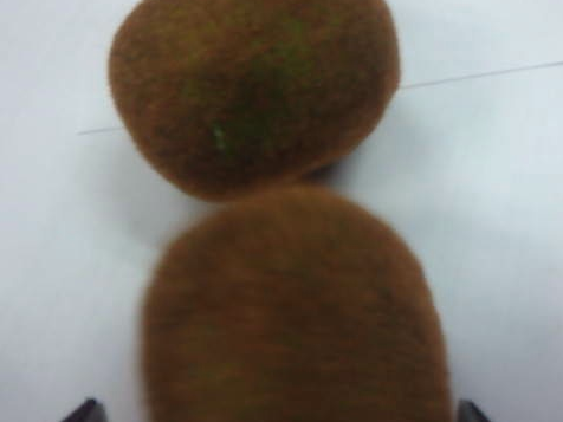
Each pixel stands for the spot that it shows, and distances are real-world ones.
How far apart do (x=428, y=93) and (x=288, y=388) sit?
106mm

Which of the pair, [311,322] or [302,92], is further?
[302,92]

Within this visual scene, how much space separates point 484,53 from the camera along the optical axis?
160 millimetres

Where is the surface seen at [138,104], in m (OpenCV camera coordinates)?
(-0.031, -0.023, 0.119)

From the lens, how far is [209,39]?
11.3cm

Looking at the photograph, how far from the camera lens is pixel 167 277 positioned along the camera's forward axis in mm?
94

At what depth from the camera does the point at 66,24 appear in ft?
0.625

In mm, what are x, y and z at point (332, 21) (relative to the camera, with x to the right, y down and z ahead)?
(11, -41, 116)

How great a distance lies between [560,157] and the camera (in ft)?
0.469

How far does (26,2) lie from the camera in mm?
198

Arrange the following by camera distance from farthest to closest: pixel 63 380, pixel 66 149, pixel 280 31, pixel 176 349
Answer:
pixel 66 149, pixel 63 380, pixel 280 31, pixel 176 349

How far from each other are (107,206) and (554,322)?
123 mm

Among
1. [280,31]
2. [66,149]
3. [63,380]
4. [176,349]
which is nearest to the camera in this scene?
[176,349]

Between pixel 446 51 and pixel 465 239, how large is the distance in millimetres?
63

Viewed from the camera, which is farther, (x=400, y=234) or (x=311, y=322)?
(x=400, y=234)

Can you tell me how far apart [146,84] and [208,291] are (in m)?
0.052

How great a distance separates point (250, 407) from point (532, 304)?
0.081 meters

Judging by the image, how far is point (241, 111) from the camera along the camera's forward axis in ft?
0.376

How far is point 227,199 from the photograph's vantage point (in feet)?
0.433

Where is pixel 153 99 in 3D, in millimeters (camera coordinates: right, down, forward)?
(-27, -24, 117)

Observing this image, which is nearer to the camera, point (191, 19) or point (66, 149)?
point (191, 19)

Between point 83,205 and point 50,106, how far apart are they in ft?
0.127

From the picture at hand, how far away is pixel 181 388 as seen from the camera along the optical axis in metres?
0.085
